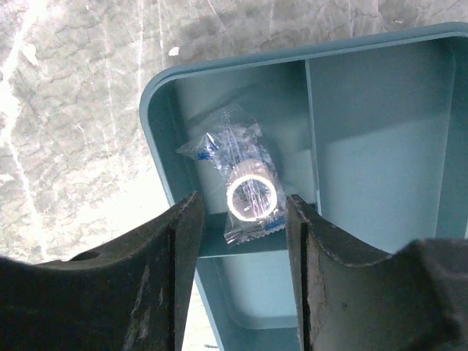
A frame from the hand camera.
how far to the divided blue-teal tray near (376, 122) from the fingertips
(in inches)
3.1 inches.
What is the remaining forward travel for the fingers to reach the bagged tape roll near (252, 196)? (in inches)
0.4 inches.
